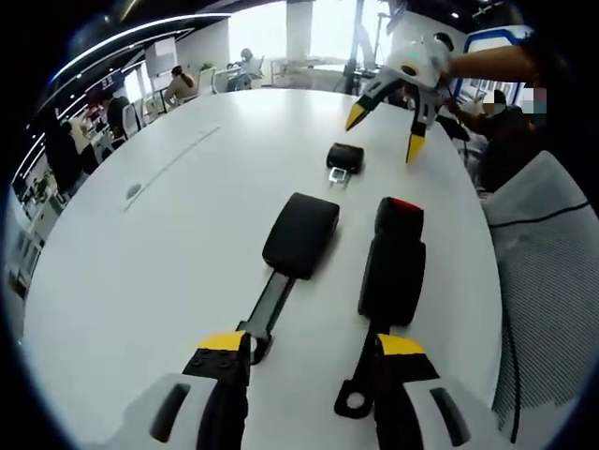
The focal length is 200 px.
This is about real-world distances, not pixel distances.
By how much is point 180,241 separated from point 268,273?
112mm

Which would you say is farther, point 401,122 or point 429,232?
point 401,122

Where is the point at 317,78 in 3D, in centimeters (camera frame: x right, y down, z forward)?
(16.3, -244.2, 225.6)

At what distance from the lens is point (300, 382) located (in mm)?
120

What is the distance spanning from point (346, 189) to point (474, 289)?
20.1 cm

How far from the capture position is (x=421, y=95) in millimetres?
205

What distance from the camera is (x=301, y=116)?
0.39 metres

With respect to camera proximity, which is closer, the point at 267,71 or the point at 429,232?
the point at 429,232

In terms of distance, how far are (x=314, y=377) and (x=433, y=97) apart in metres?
0.38

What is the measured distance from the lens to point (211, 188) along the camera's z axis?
24.1 centimetres

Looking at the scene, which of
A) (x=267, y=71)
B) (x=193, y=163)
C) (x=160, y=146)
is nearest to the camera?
(x=193, y=163)

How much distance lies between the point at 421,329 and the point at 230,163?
0.33 m

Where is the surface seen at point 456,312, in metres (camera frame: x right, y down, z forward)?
(0.151, 0.073, 0.149)

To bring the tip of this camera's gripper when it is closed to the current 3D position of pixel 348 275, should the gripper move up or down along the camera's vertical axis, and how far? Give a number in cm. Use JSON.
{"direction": "up", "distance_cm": 2.7}

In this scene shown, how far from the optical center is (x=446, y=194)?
251 mm

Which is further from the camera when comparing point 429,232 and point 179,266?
point 429,232

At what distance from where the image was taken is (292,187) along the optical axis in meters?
0.24

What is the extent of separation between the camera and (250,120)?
0.38 meters

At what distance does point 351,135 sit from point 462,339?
37.0cm

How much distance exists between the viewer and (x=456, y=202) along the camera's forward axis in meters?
0.24

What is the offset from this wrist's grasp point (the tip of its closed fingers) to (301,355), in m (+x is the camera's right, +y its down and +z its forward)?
(-0.007, 0.029, 0.017)

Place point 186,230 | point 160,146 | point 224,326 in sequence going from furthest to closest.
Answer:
point 160,146, point 186,230, point 224,326

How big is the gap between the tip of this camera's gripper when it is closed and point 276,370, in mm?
48

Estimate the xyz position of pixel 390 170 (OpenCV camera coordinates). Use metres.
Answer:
(0.129, -0.108, 0.273)

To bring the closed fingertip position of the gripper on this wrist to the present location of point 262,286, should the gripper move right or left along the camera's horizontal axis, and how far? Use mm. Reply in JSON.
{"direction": "left", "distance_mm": 42}

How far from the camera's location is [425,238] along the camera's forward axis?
7.90 inches

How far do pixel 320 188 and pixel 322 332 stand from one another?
0.17 m
